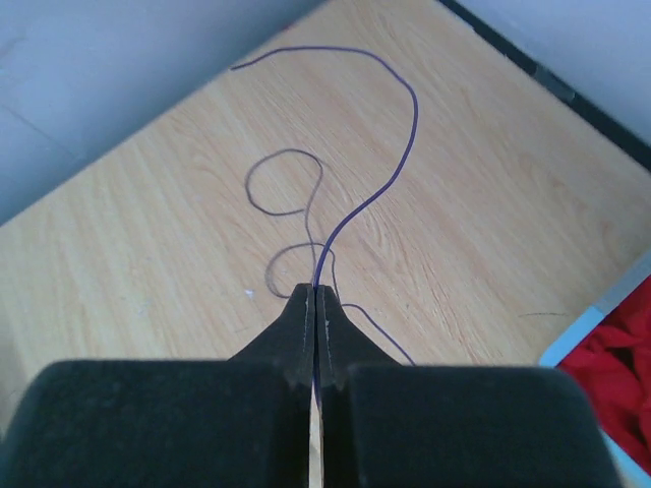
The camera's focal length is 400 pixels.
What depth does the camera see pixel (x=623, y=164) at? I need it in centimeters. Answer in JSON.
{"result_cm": 38.3}

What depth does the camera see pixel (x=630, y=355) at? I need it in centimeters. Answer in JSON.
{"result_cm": 30.4}

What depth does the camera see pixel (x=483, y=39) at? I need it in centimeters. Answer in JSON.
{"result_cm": 47.7}

